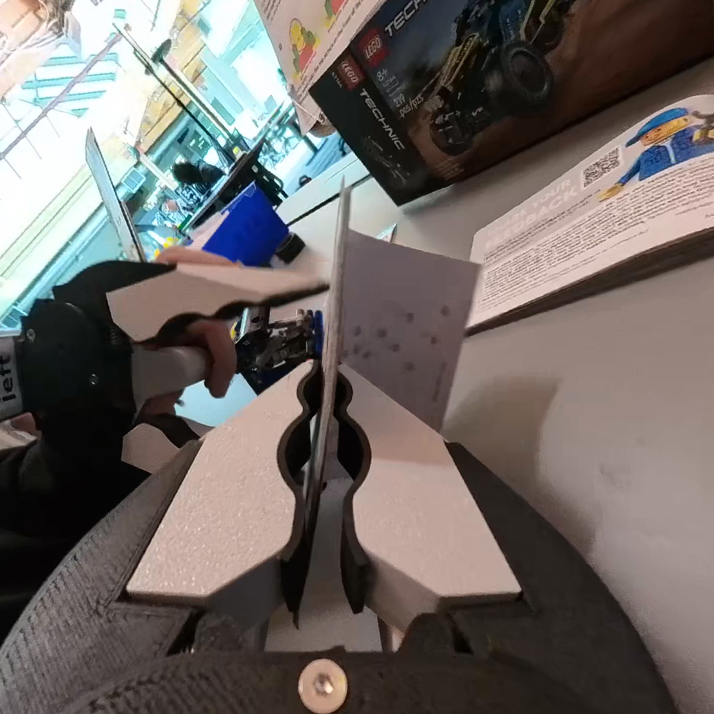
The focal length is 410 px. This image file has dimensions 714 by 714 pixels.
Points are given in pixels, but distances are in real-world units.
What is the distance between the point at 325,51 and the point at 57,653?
1.957 ft

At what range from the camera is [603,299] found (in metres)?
0.207

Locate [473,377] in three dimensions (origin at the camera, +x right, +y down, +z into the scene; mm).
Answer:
(61, 13, 227)

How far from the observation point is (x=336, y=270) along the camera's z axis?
0.110 meters

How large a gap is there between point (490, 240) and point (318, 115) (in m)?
0.360

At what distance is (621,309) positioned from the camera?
19.6 centimetres

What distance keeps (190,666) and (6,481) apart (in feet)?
1.236

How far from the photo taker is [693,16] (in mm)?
261

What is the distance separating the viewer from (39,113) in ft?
16.507

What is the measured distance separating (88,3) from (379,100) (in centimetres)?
589.1

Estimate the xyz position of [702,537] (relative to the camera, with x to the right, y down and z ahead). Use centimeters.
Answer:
(9.9, 5.4, 12.3)

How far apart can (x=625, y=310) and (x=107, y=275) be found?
23.1 cm

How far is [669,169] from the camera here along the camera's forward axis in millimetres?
214

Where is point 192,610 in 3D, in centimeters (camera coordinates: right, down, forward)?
(-2.5, 3.8, 5.6)

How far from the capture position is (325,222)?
0.651m

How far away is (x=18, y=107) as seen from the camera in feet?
15.997

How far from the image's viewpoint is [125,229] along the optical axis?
4.558 ft

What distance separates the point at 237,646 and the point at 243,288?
0.448 ft
